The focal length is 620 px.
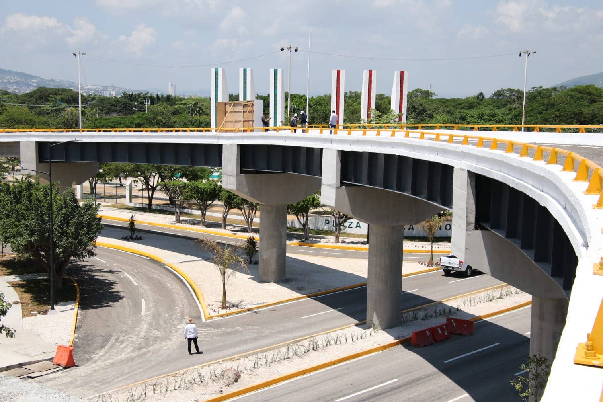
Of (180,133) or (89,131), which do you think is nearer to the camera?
(180,133)

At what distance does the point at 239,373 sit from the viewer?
22.2m

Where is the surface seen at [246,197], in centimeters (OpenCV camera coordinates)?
(-332, -21, 3709)

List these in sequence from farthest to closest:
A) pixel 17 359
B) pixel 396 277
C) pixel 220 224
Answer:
pixel 220 224
pixel 396 277
pixel 17 359

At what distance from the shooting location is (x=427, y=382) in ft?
74.0

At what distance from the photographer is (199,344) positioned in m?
26.6

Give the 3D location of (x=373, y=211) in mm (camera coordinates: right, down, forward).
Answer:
(3314, 471, 28344)

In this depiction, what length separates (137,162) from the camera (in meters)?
44.6

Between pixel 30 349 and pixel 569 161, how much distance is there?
21.5 meters

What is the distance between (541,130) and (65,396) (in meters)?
57.3

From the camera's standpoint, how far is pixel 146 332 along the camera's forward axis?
2825 cm

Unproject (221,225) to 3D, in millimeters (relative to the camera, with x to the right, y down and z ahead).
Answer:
(-7891, 2393, 60719)

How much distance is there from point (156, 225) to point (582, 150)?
150 feet

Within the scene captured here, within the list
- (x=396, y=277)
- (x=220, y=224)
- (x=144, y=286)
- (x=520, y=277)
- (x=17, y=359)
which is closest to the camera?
(x=520, y=277)

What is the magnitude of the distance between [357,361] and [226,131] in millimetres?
18446

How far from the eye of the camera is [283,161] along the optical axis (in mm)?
33906

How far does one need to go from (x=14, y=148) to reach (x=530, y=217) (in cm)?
4646

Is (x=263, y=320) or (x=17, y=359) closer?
(x=17, y=359)

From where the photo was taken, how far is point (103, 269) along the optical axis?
40438 mm

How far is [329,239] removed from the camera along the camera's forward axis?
53375mm

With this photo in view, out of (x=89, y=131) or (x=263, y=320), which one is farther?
(x=89, y=131)

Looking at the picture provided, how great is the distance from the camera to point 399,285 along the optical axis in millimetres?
29297

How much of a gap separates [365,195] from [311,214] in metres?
32.9
